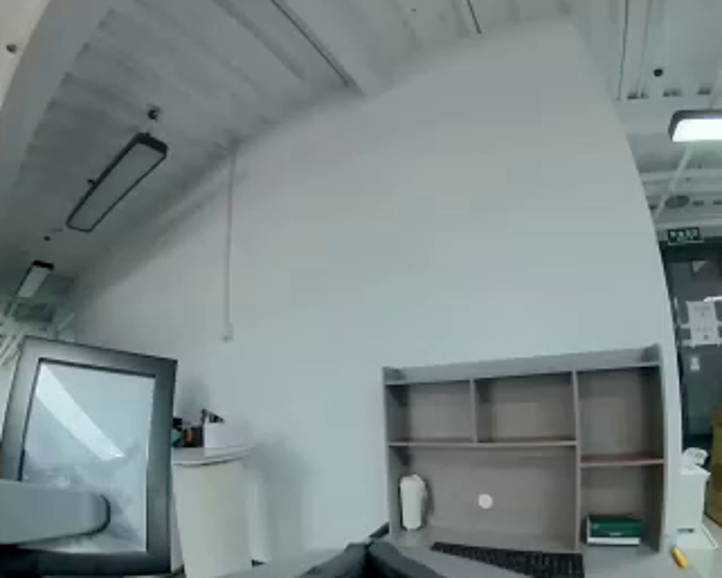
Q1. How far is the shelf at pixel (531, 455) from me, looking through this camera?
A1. 3.1 ft

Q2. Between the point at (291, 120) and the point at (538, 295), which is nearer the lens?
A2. the point at (538, 295)

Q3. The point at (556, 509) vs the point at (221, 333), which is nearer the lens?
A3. the point at (556, 509)

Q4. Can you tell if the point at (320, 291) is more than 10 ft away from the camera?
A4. no

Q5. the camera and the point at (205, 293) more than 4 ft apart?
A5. yes

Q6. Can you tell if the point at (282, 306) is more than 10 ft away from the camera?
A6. no

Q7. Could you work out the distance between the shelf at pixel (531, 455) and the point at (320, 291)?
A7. 3.6 ft

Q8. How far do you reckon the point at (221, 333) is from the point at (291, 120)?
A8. 4.4 ft

